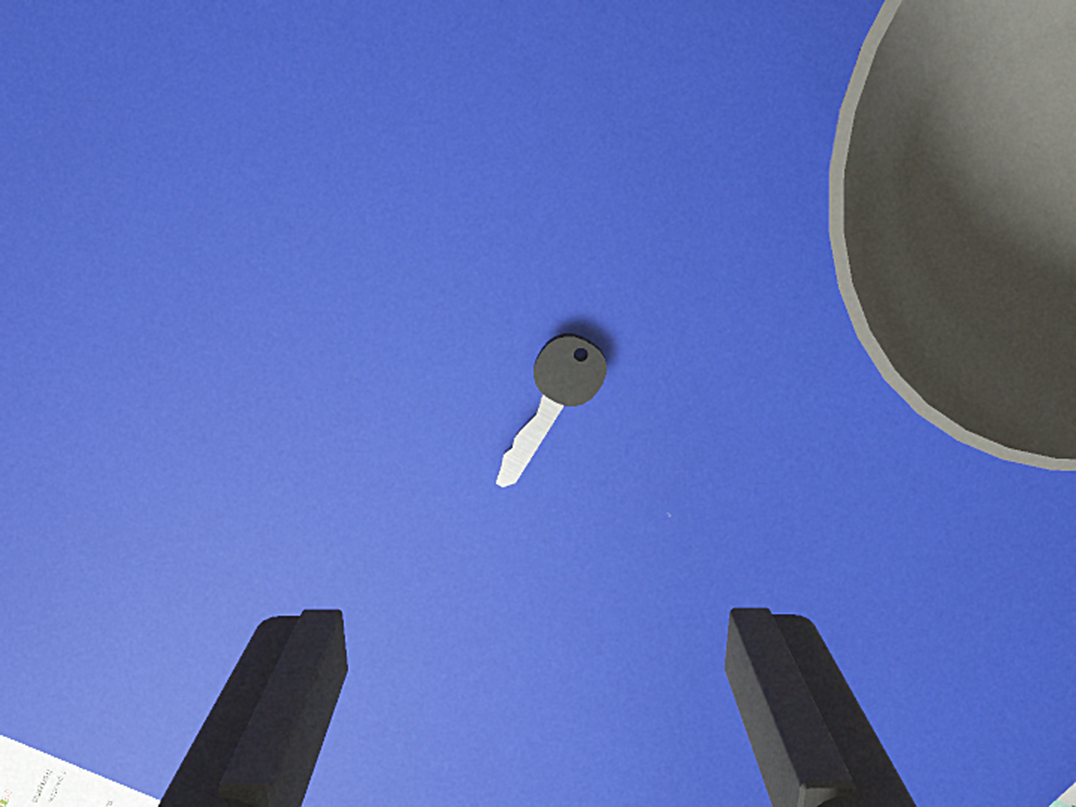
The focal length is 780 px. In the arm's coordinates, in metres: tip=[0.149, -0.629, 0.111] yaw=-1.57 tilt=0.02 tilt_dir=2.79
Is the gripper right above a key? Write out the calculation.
Key: at (558, 392)
Spot straight below the gripper: (538, 404)
Gap right in the picture ≈ 0.005 m
Gap up in the picture ≈ 0.005 m
Picture right, in the arm's axes = (cos(yaw), sin(yaw)) = (cos(-1.57), sin(-1.57)) = (0.001, -1.000)
Picture up, in the arm's axes = (-sin(yaw), cos(yaw)) = (1.000, 0.001)
Move = gap right * picture right + gap up * picture up = 0.005 * (0.001, -1.000) + 0.005 * (1.000, 0.001) = (0.005, -0.005) m
Target = tip + move = (0.149, -0.629) + (0.005, -0.005) = (0.154, -0.634) m
Distance to move = sqrt(0.005^2 + (-0.005)^2) = 0.007 m
Lined up (within 0.02 m)? 0.007 < 0.02, so yes
